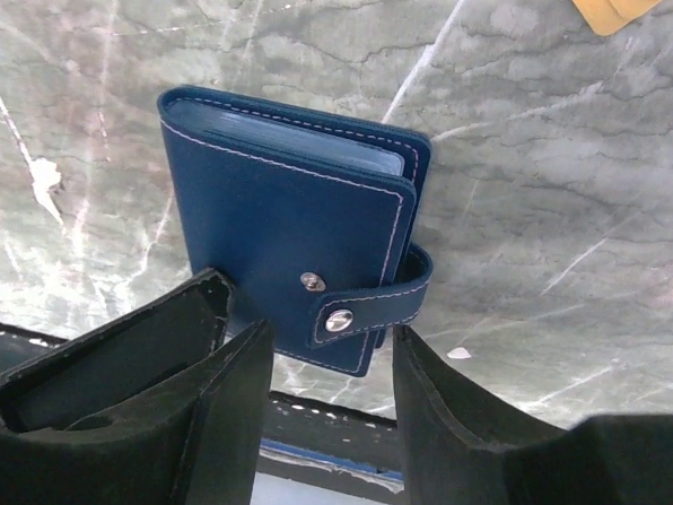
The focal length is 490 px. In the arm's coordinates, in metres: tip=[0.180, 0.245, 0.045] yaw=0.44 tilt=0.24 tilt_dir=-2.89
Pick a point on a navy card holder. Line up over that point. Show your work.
Navy card holder: at (298, 180)
Going straight down, the gripper lands at: (332, 322)
Gap right in the image: about -0.013 m
Gap up in the image: about 0.038 m
Image right, in the arm's axes = (cos(yaw), sin(yaw)) = (cos(0.44), sin(0.44)) = (0.905, 0.426)
Image up, in the arm's axes = (-sin(yaw), cos(yaw)) = (-0.426, 0.905)
Move = gap right * image right + gap up * image up = -0.013 * (0.905, 0.426) + 0.038 * (-0.426, 0.905) = (-0.028, 0.029) m
New position = tip + move = (0.180, 0.245) + (-0.028, 0.029) = (0.152, 0.274) m
Length of the move = sqrt((-0.028)^2 + 0.029^2) = 0.040 m
Lined up before moving (within 0.02 m)? 0.040 >= 0.02, so no
